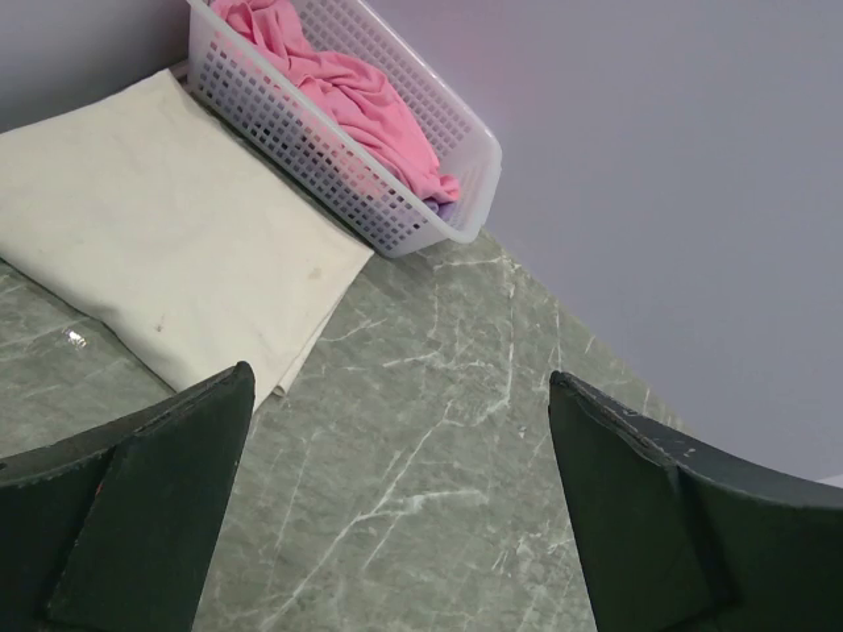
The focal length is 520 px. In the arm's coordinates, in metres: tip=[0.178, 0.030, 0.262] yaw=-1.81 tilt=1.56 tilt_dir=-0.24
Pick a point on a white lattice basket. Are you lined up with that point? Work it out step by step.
White lattice basket: at (241, 86)
Going straight down, the gripper lands at: (135, 551)
Gap right in the picture ≈ -0.059 m (measured parallel to the ground, though from here the point appears right of the landing spot)
Gap up in the picture ≈ 0.369 m
Picture right, in the arm's axes = (cos(yaw), sin(yaw)) = (cos(-1.81), sin(-1.81)) = (-0.237, -0.972)
Picture up, in the arm's axes = (-sin(yaw), cos(yaw)) = (0.972, -0.237)
Move = gap right * picture right + gap up * picture up = -0.059 * (-0.237, -0.972) + 0.369 * (0.972, -0.237) = (0.373, -0.030) m
Goal = tip + move = (0.178, 0.030) + (0.373, -0.030) = (0.551, 0.000) m
Length of the move = sqrt(0.373^2 + (-0.030)^2) = 0.374 m
Lined up (within 0.02 m)? 0.374 >= 0.02, so no
